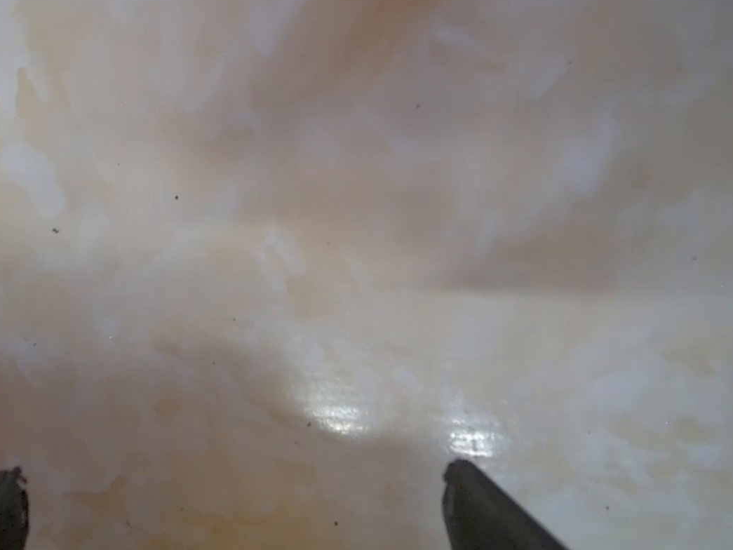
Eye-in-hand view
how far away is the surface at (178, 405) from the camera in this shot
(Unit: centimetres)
The camera is 14.8 centimetres from the surface at (178, 405).
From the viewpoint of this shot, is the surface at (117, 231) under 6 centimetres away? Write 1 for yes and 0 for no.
0
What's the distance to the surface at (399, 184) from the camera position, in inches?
It's about 5.2 inches away.
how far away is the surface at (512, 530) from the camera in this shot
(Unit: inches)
3.5 inches.
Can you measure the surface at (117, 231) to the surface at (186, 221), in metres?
Straight line: 0.023 metres.
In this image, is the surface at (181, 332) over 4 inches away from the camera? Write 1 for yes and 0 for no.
1
